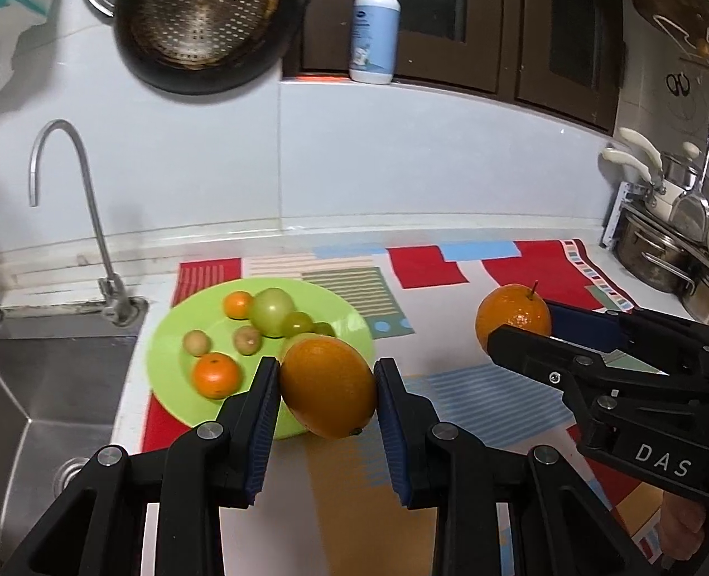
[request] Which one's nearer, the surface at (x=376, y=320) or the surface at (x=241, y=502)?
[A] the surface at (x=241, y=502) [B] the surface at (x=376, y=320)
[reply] [A] the surface at (x=241, y=502)
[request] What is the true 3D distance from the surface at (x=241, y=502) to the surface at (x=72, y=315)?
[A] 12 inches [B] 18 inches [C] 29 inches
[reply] [B] 18 inches
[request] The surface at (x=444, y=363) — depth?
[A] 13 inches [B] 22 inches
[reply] [A] 13 inches
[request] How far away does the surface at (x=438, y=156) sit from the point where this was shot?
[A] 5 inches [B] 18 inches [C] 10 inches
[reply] [B] 18 inches
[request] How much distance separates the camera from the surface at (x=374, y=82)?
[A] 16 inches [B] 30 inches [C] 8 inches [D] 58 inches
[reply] [A] 16 inches
